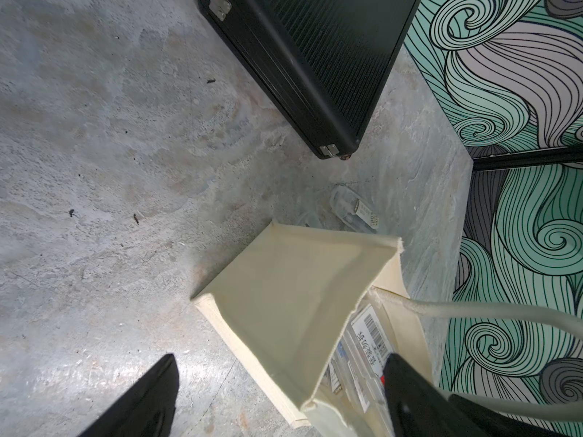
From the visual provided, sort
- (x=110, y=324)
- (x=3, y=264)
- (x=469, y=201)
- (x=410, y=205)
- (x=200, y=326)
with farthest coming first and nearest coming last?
1. (x=469, y=201)
2. (x=410, y=205)
3. (x=200, y=326)
4. (x=110, y=324)
5. (x=3, y=264)

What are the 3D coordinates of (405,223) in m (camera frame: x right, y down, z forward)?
(0.237, 0.010, 0.523)

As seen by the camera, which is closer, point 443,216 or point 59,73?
point 59,73

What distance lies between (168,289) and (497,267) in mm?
889

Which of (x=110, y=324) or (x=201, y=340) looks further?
(x=201, y=340)

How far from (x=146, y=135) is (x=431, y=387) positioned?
245 millimetres

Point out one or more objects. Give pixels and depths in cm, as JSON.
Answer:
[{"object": "canvas bag", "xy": [287, 287], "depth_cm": 20.0}, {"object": "black briefcase", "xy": [313, 65], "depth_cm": 24.8}]

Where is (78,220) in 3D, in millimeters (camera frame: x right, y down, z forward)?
(-164, 1, 180)

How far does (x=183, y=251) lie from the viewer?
0.231 meters

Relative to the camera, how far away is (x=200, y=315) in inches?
9.57

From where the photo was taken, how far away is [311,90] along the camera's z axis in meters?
0.250

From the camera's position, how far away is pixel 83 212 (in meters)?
0.182

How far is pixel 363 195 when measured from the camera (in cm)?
42.4

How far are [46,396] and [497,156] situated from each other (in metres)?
1.077

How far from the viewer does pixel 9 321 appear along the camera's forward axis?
15.8 centimetres

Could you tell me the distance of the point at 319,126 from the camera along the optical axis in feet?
0.921

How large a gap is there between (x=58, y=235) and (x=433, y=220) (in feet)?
2.255

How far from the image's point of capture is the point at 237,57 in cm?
25.9
